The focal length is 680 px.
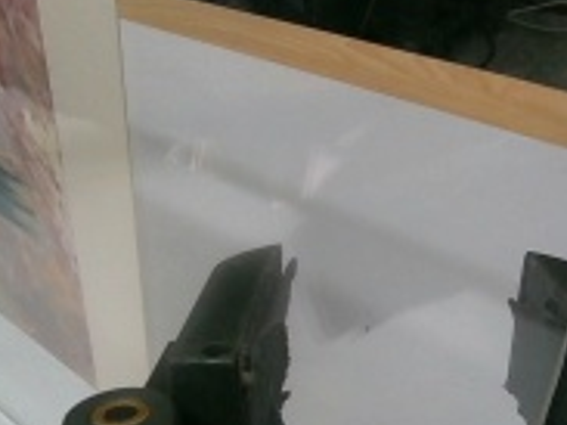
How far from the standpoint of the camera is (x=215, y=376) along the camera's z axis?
7.4 centimetres

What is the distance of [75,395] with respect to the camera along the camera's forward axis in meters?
0.246

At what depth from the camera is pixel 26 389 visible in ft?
0.825

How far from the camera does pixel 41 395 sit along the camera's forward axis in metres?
0.248

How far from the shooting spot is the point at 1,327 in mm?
279
